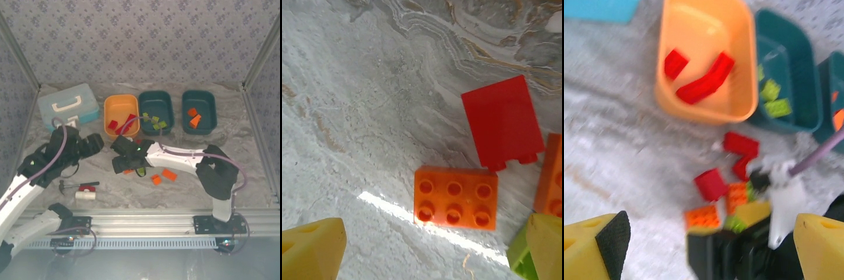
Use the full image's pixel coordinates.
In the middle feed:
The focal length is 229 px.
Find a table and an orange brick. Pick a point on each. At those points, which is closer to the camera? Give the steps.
Table: pixel (333, 87), depth ≈ 15.7 cm
Orange brick: pixel (456, 204), depth ≈ 13.0 cm
Depths: 13.0 < 15.7
Closer to the camera: orange brick
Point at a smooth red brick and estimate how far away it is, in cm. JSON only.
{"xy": [502, 121], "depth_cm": 11.1}
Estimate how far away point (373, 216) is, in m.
0.159
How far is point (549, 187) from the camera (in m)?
0.122
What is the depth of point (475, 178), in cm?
12.7
